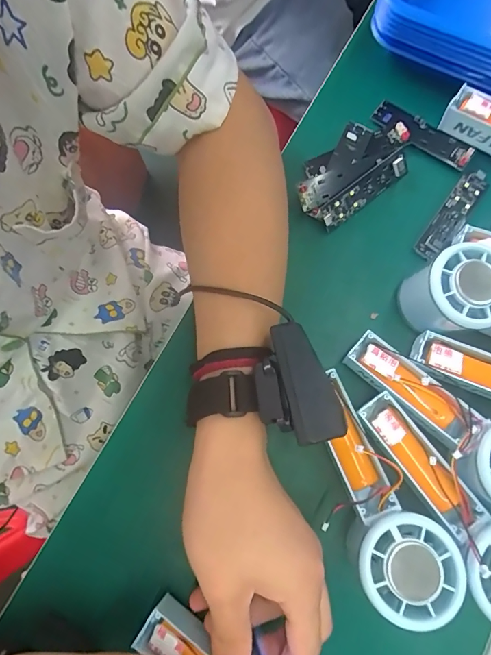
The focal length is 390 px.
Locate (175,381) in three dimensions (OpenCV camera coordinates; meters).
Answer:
(-0.059, 0.045, 0.327)

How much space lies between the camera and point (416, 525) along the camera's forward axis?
0.226 meters

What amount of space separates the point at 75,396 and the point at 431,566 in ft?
1.294

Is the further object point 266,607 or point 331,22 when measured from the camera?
point 331,22

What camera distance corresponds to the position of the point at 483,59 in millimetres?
288

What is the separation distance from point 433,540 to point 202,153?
27.9cm

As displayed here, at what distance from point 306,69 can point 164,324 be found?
408 millimetres

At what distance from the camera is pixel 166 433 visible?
13.13 inches

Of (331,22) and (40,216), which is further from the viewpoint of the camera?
(331,22)

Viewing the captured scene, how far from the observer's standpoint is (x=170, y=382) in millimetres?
328

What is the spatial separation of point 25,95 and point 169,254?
0.911 feet

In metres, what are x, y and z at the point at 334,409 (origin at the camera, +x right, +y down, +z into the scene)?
(0.051, 0.047, 0.224)

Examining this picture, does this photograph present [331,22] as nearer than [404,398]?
No

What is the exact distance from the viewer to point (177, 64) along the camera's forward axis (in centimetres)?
22.3

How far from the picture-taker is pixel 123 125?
0.241m

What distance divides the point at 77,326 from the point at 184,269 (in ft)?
0.466

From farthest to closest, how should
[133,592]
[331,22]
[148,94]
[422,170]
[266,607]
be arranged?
[331,22], [422,170], [133,592], [266,607], [148,94]

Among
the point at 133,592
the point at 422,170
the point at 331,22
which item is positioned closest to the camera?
the point at 133,592

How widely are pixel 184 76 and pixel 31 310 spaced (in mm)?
238

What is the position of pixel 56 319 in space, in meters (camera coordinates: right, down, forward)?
(-0.209, -0.009, 0.429)

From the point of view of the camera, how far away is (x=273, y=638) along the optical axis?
245 millimetres

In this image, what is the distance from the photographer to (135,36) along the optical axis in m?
0.217

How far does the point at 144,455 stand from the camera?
1.091 ft
